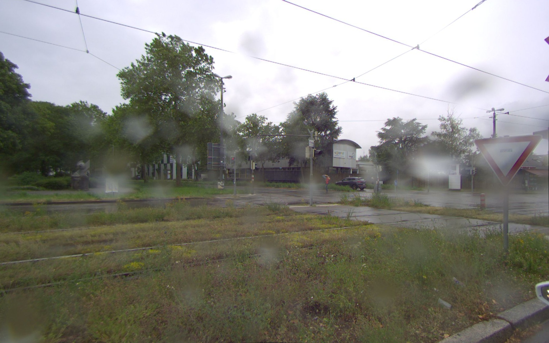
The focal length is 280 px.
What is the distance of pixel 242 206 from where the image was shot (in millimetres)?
11731

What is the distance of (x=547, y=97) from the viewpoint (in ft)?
24.9

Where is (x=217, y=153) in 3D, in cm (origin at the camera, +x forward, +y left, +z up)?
(2917, 611, 199)

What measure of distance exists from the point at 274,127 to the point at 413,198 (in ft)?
142

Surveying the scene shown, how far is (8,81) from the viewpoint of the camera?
21789 mm

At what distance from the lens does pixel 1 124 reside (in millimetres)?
22065

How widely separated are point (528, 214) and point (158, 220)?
13.7 metres

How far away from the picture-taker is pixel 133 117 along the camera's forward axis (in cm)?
3284

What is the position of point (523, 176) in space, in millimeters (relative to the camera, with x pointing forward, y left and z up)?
(49945, -43759, -459)

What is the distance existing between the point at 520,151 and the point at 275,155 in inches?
2106

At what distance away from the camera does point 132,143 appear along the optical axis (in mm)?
31466

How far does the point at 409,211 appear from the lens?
11607mm

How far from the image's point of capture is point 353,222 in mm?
8820

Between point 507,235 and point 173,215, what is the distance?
9.00 metres

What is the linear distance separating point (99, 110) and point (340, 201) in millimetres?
69733

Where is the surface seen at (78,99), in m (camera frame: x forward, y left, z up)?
(64.78, 45.50, 16.28)

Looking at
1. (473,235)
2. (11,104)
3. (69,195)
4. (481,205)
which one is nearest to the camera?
(473,235)

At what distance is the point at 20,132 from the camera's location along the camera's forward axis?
2314 cm

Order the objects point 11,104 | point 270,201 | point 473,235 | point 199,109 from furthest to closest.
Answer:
1. point 199,109
2. point 11,104
3. point 270,201
4. point 473,235

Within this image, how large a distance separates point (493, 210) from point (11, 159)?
56762 mm

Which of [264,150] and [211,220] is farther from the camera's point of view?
[264,150]

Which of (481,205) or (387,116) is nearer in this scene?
(481,205)

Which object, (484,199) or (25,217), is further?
(484,199)
